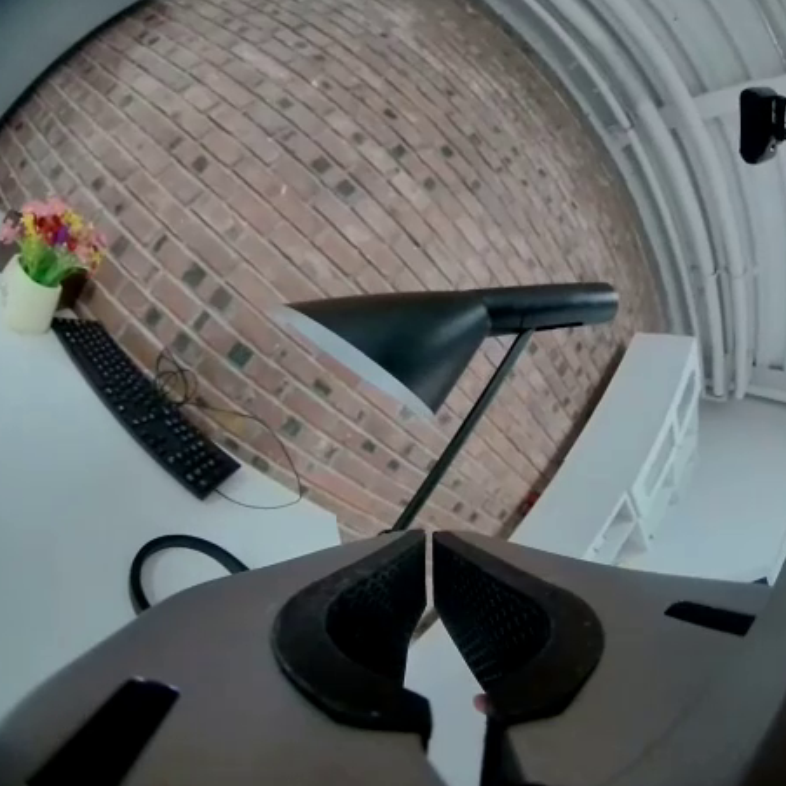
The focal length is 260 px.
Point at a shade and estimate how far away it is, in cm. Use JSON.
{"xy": [410, 344], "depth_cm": 16.6}
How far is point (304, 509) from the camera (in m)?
0.49
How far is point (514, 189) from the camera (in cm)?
61.9
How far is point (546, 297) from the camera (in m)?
0.21
